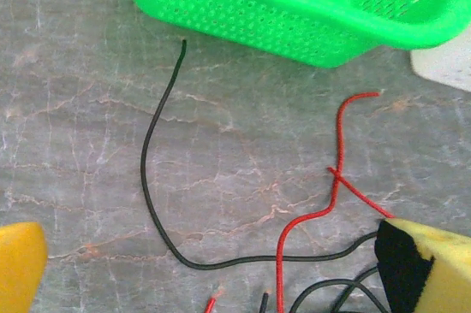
I'm teleoperating. How do I nudge the gripper in its own frame to get to the green basket at x=276, y=27, in centimeters?
Answer: Right: 4.6 centimeters, up: 2.4 centimeters and forward: 16.8 centimeters
